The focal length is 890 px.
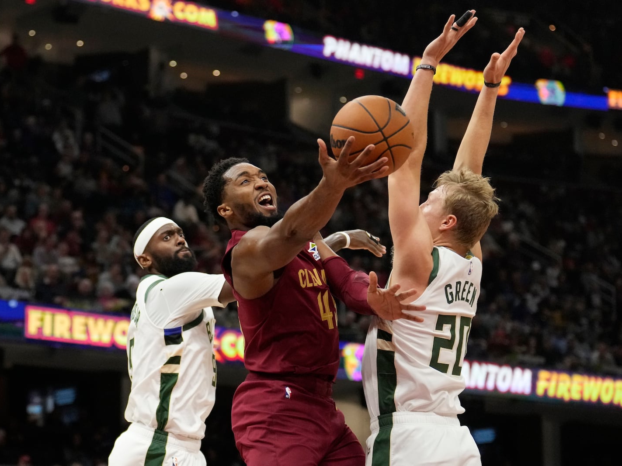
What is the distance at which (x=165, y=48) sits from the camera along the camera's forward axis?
842 inches

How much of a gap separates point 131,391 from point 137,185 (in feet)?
36.2

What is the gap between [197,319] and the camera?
5.50m

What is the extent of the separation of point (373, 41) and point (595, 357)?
9149mm

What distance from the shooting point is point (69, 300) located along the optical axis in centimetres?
1175

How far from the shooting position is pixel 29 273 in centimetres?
1197

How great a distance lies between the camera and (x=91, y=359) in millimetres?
13756

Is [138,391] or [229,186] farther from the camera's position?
[138,391]

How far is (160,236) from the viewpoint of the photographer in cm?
583

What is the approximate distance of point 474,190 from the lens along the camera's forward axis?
404cm

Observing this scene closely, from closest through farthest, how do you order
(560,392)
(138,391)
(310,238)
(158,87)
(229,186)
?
(310,238) → (229,186) → (138,391) → (560,392) → (158,87)

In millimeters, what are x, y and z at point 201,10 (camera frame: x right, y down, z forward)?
(-2275, -4633, 18536)

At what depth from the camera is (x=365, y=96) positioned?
3.71 m

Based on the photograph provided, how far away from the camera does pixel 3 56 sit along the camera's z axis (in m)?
18.2

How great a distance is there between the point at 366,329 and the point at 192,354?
920 cm

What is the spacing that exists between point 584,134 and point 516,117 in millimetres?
2768

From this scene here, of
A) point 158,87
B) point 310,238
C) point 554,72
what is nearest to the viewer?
point 310,238

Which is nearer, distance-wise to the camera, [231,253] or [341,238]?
[231,253]

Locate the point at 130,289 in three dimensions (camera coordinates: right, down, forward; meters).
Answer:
(-2.60, 0.81, 12.79)

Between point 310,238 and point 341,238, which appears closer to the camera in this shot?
point 310,238

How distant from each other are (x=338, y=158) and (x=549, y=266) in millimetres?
19449

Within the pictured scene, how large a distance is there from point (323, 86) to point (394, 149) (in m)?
20.9

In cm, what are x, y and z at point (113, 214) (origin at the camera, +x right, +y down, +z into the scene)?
(-332, -31, 1503)
